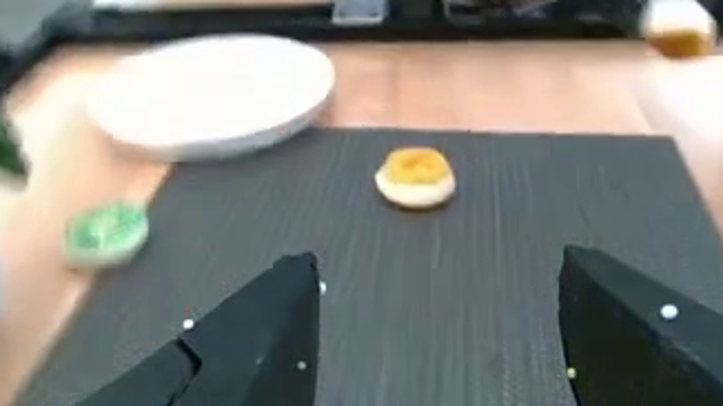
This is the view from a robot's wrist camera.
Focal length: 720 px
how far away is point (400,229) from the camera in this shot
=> 44.0 centimetres.
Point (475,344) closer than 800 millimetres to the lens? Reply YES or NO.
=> YES.
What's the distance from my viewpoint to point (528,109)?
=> 56.5 centimetres.
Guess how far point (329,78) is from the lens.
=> 57.4 centimetres.
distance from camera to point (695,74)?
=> 61.2 centimetres.
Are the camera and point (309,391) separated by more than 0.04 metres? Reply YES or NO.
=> YES.
